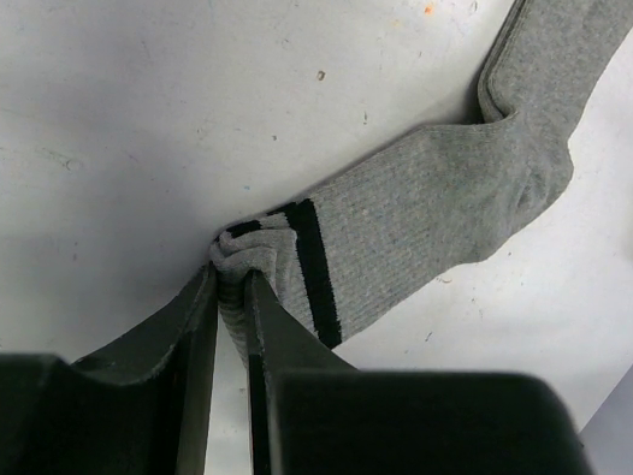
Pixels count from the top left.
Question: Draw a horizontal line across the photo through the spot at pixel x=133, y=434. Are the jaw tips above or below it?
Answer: Above

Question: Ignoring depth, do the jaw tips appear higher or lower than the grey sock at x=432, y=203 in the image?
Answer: Lower

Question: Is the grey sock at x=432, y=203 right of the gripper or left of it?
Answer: Right

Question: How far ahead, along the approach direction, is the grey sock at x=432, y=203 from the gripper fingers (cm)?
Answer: 3.9cm

